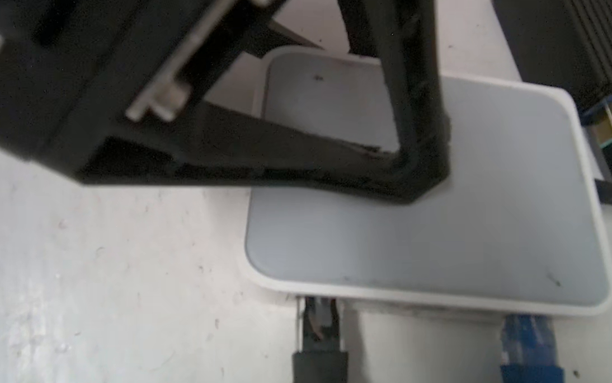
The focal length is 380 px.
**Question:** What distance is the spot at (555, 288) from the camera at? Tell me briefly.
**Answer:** 9.6 cm or so.

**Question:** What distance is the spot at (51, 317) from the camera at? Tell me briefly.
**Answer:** 10.2 cm or so.

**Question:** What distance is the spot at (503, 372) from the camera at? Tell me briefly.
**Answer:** 10.3 cm or so.

